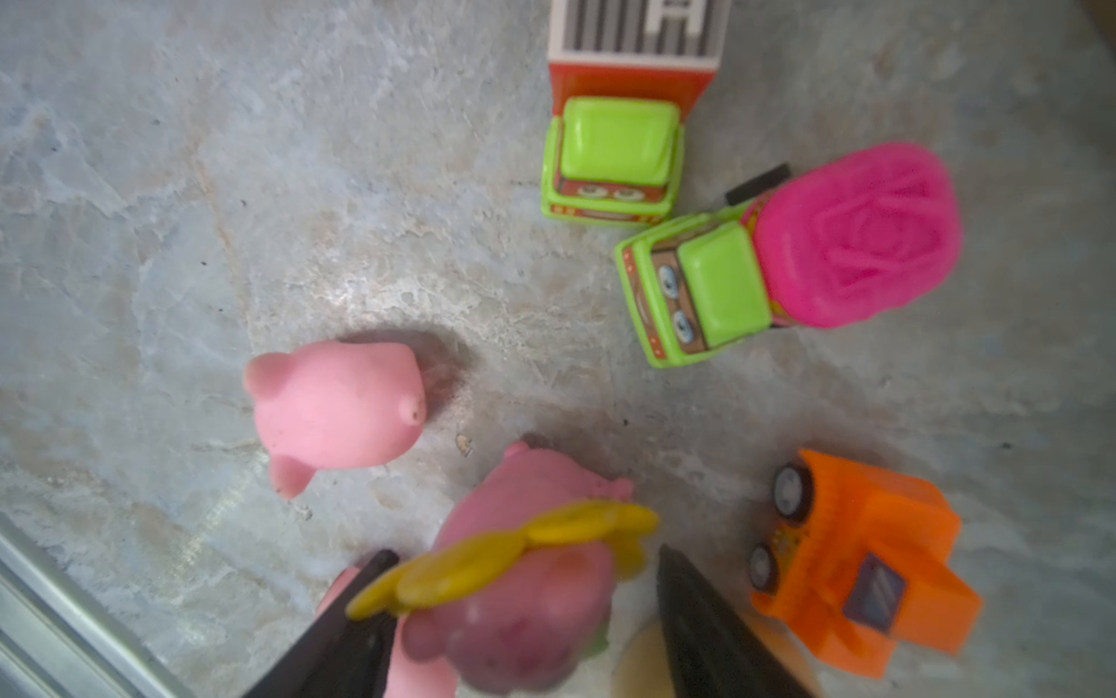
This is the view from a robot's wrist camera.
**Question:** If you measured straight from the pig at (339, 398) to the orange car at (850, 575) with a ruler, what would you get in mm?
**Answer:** 117 millimetres

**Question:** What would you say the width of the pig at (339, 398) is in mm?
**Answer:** 40 millimetres

